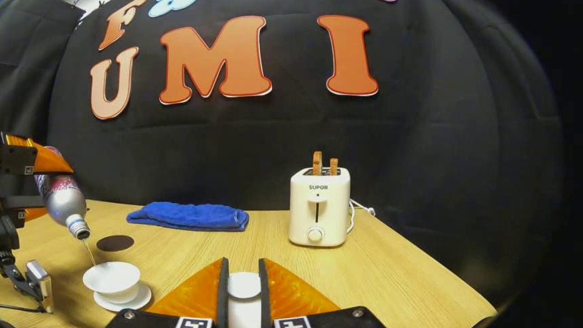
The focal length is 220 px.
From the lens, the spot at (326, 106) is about 550mm away.
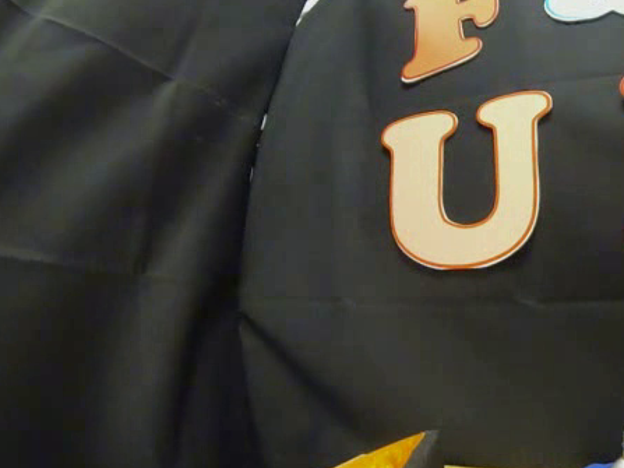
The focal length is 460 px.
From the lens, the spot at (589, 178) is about 558mm away.
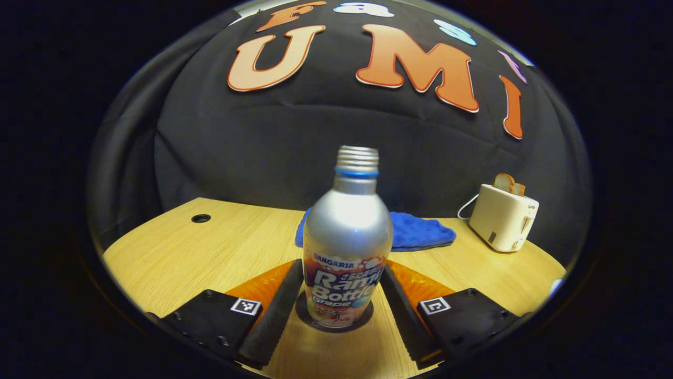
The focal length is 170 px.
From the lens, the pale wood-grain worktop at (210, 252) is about 212mm away.
